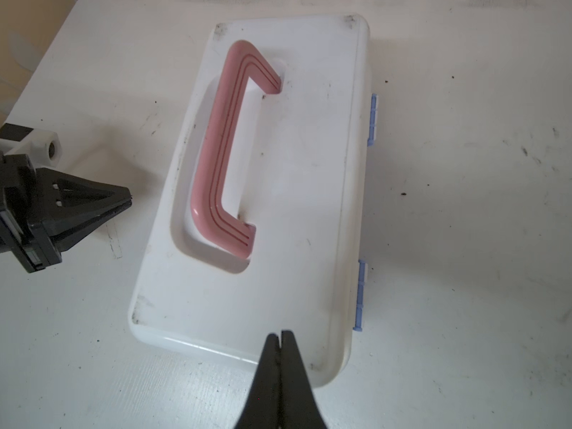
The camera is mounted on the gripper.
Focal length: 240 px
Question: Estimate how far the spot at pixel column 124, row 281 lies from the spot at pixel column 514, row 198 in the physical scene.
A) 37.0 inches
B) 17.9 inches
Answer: B)

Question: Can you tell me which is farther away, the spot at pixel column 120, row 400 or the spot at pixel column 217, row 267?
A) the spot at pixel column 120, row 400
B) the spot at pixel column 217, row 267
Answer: A)

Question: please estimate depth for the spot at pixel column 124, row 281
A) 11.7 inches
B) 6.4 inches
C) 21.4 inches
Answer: A)

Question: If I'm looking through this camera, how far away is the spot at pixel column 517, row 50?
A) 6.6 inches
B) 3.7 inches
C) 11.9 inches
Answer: C)

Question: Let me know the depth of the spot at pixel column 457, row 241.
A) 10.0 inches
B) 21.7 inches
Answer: A)

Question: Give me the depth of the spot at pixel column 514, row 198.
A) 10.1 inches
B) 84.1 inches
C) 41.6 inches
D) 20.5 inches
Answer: A)

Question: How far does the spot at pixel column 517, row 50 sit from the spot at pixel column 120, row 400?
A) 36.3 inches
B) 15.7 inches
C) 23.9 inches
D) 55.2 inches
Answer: C)

